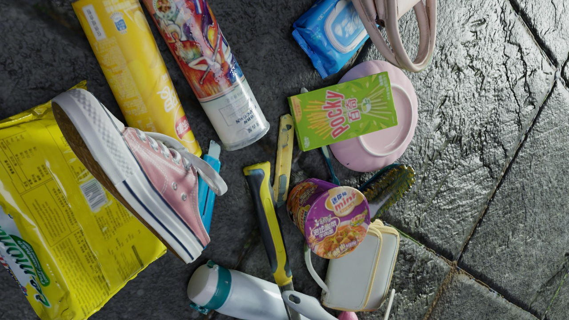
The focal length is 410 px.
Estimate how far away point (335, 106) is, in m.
0.60
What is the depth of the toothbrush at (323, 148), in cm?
65.5
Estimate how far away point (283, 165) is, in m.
0.62
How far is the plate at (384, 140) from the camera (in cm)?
68.4
